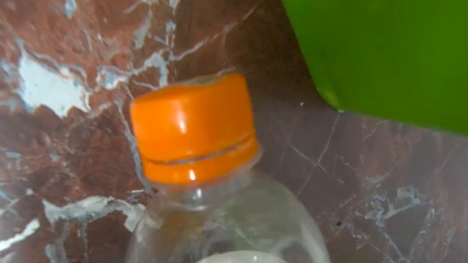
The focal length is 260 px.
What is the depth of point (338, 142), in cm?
13.4
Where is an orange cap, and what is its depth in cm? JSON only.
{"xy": [191, 121], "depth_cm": 5.4}
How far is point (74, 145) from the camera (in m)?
0.09
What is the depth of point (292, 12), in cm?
10.3
